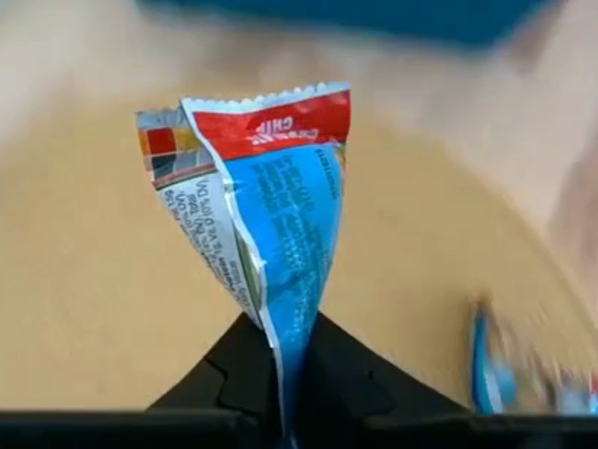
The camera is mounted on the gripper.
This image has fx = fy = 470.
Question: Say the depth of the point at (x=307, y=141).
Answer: 3.8 inches

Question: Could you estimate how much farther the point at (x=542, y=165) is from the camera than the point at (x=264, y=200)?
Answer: 8.3 inches

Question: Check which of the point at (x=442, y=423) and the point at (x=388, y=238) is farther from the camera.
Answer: the point at (x=388, y=238)

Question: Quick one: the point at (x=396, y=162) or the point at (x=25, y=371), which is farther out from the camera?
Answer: the point at (x=396, y=162)

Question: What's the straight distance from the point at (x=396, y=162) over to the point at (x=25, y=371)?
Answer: 8.7 inches

